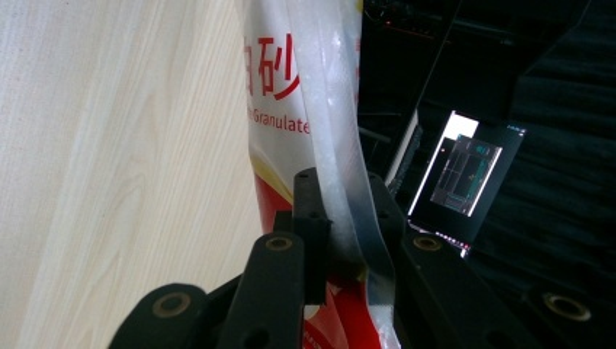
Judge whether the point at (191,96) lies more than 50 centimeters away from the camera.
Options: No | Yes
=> No
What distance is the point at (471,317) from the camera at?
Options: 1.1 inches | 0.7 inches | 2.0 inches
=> 2.0 inches
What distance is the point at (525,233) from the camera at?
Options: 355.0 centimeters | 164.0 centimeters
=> 164.0 centimeters
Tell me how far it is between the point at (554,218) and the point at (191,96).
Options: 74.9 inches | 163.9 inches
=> 74.9 inches
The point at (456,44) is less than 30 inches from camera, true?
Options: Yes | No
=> No
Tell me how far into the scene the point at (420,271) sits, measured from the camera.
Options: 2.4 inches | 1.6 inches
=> 2.4 inches
